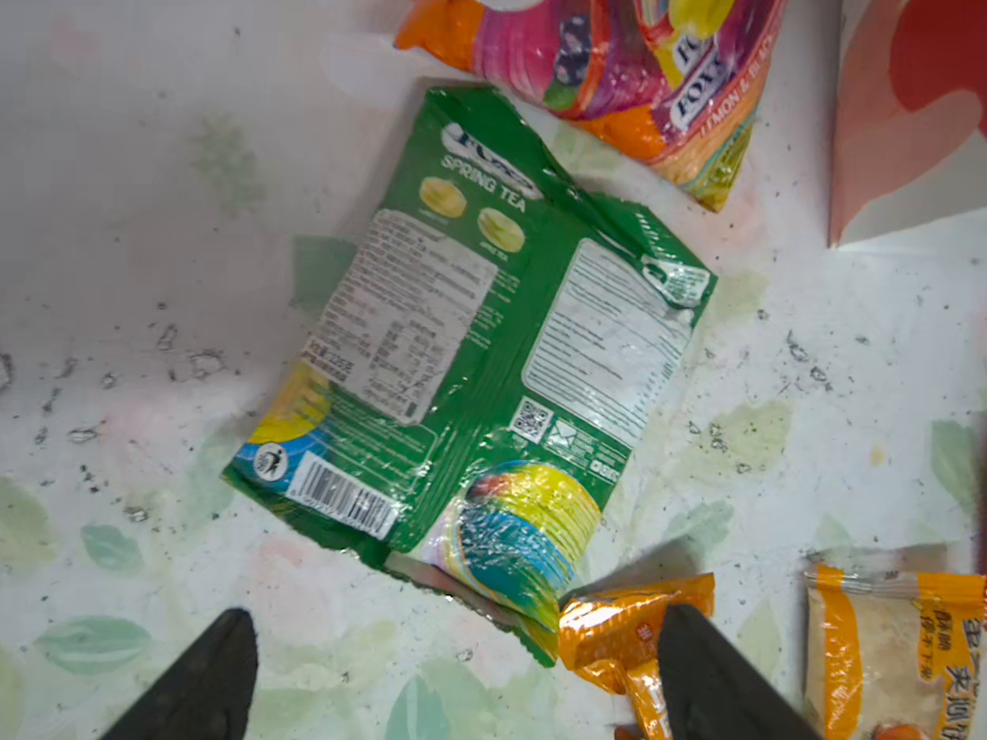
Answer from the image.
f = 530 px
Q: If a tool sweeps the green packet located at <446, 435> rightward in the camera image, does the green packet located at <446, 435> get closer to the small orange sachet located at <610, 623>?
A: Yes.
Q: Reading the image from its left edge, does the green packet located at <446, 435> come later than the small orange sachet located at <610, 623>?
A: No.
